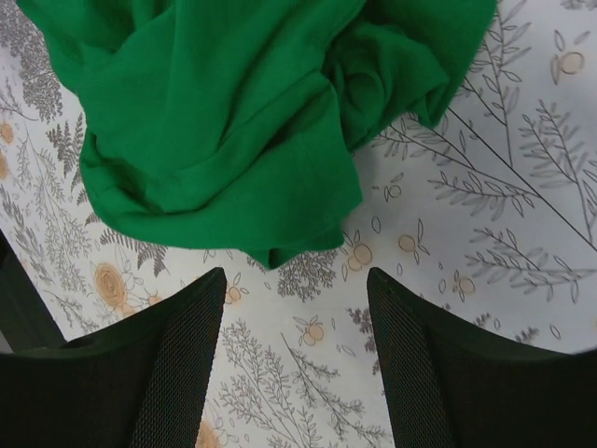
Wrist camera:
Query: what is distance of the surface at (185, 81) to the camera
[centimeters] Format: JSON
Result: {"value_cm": 12.5}
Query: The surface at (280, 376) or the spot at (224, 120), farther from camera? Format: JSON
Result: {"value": "surface at (280, 376)"}
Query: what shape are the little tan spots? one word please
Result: round
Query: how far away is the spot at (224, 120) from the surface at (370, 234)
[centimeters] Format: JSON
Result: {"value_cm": 9.4}
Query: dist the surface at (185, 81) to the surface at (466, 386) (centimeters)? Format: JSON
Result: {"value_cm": 12.0}
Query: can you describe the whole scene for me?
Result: a crumpled piece of green fabric lies on a pale surface printed with leafy sprigs and ferns. two dark gripper fingers reach in from the bottom of the view, and there's a dark area off the edge at the lower left.
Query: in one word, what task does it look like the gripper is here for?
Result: folding
